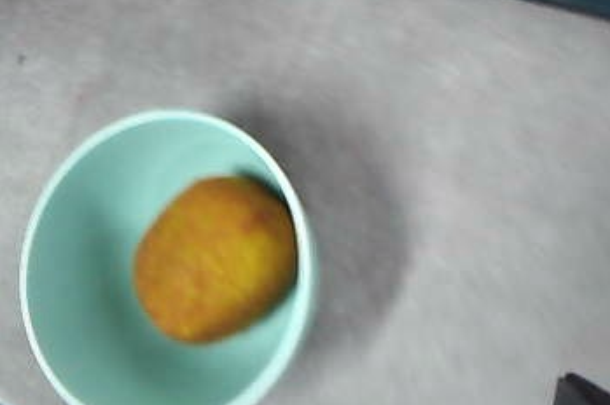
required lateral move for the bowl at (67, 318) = left
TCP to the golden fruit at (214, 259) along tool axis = 161 mm
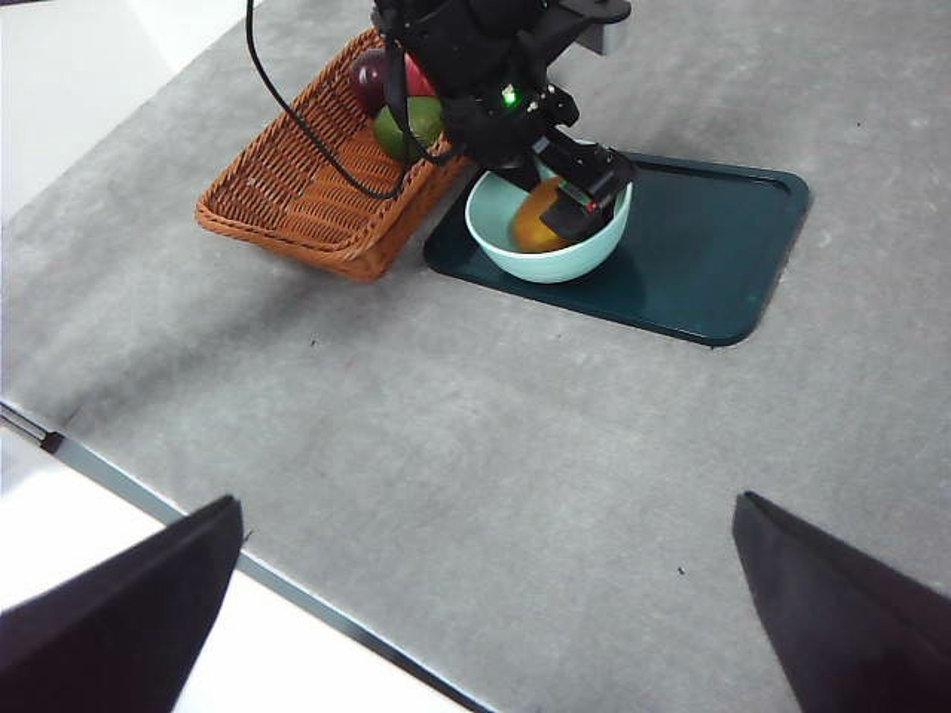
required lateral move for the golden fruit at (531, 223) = right
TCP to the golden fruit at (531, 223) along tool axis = 379 mm
